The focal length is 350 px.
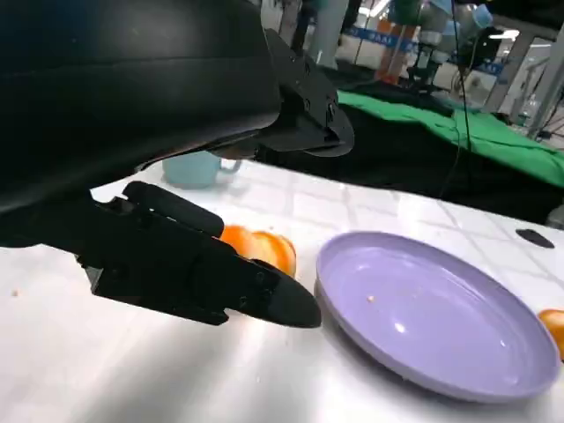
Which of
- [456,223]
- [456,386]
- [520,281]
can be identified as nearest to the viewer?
[456,386]

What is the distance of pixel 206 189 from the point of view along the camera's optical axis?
438 mm

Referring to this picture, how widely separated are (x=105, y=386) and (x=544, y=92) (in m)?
1.639

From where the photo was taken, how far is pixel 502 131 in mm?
1031

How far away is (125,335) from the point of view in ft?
0.719

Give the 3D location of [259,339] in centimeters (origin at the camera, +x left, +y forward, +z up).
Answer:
(1.9, 24.2, -8.9)

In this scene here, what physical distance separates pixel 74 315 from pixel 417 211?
18.63 inches

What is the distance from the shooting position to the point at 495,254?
0.472 m

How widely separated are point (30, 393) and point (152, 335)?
0.067m

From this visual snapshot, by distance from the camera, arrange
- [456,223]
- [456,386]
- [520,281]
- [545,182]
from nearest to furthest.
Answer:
[456,386] < [520,281] < [456,223] < [545,182]

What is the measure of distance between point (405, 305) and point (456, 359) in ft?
0.195

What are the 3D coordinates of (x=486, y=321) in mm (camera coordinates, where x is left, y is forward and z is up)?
(-182, 313, -99)

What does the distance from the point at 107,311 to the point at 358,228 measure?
0.300m

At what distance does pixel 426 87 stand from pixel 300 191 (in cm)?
102.4

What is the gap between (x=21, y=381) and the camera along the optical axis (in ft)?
0.587

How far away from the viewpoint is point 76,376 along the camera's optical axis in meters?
0.187

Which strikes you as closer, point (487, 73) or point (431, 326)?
point (431, 326)

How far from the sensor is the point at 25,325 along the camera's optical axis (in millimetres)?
208

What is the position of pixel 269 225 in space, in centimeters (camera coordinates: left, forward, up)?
(2.0, 39.5, -1.4)

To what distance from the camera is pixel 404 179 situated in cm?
85.6

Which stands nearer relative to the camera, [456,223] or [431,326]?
[431,326]

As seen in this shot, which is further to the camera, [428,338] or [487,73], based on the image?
[487,73]

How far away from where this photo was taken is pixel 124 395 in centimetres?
18.5
